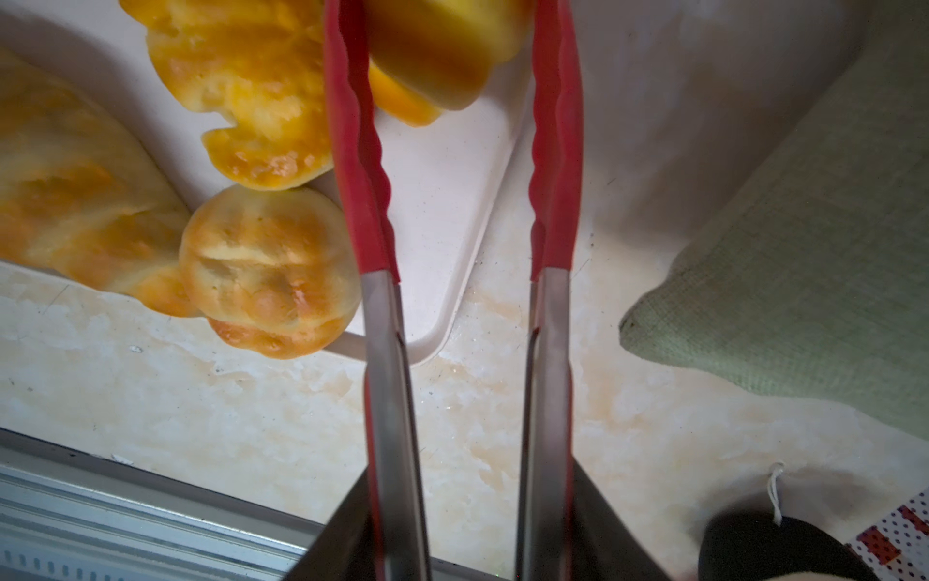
Q: what move, relative to the hand itself, reaches the tray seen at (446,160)
A rough figure will do.
A: Left: 0 inches; up: 3 inches; forward: 4 inches.
